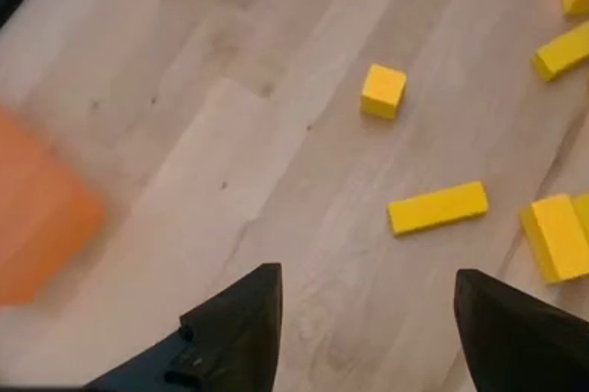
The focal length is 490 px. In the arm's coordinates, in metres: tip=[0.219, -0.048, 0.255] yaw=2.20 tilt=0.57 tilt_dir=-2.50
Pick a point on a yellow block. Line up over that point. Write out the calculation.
Yellow block: at (436, 208)
Going straight down, the gripper lands at: (345, 316)
Offset right in the image ~ 0.070 m
Offset up in the image ~ 0.081 m
Image right, in the arm's axes = (cos(yaw), sin(yaw)) = (cos(2.20), sin(2.20)) = (-0.589, 0.808)
Image up, in the arm's axes = (-sin(yaw), cos(yaw)) = (-0.808, -0.589)
Move = offset right * image right + offset up * image up = 0.070 * (-0.589, 0.808) + 0.081 * (-0.808, -0.589) = (-0.107, 0.009) m
Goal = tip + move = (0.219, -0.048) + (-0.107, 0.009) = (0.112, -0.039) m
Length of the move = sqrt((-0.107)**2 + 0.009**2) = 0.107 m
Already lined up (within 0.02 m)? 0.107 >= 0.02, so no
